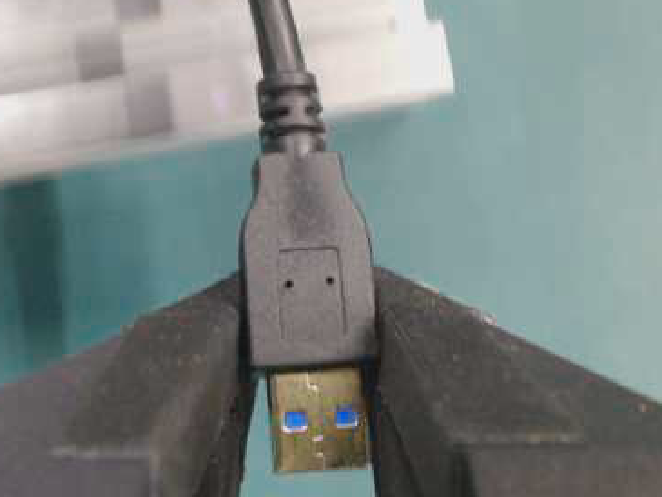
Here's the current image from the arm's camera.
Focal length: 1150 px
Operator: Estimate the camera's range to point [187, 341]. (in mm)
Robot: It's 114mm away.
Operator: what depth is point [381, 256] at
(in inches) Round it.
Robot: It's roughly 8in from the lens.
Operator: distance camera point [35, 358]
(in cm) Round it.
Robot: Somewhere near 20cm.
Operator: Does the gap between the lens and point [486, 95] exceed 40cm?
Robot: Nope.
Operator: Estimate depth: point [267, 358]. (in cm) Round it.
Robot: Depth: 12cm.
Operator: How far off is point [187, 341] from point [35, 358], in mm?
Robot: Around 97mm.
